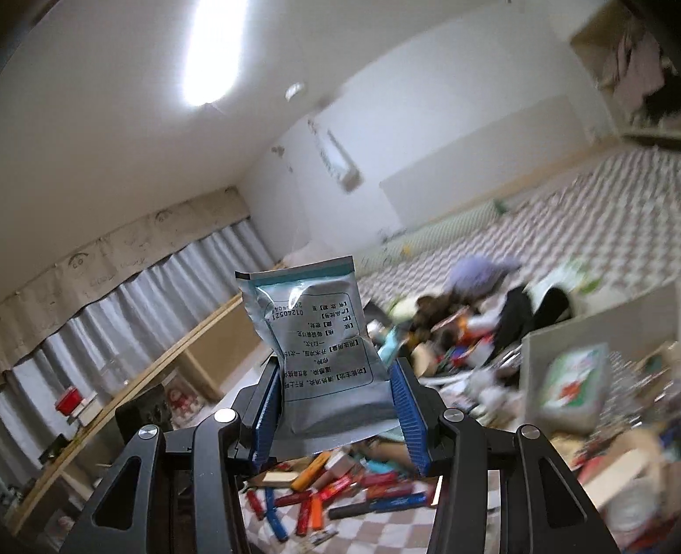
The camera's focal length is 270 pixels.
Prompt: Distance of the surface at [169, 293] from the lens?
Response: 114.4cm.

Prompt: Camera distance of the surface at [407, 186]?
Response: 129.4cm.

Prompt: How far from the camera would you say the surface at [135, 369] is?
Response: 86.5cm.

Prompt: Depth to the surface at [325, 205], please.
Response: 152.2cm.

